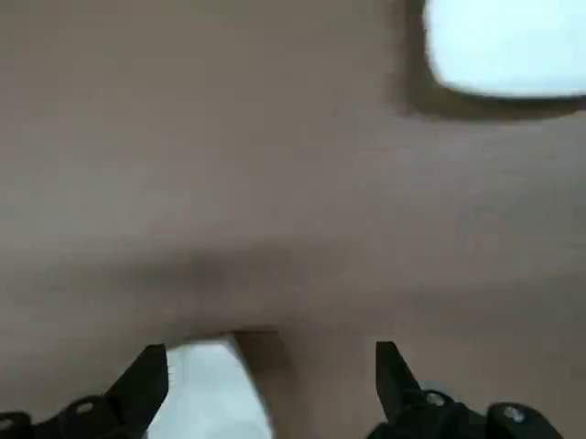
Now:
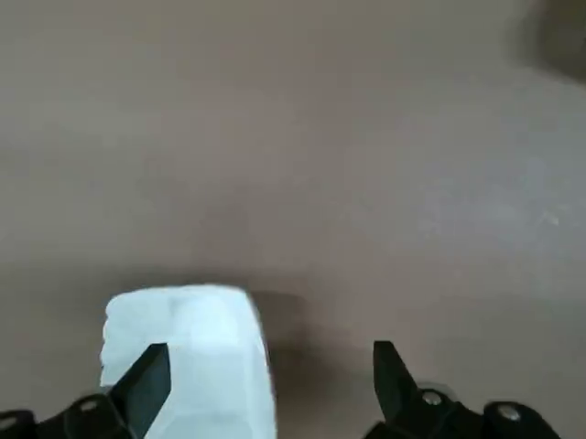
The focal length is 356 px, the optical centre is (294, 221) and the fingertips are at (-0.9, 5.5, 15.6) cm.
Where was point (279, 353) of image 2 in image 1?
[270, 365]
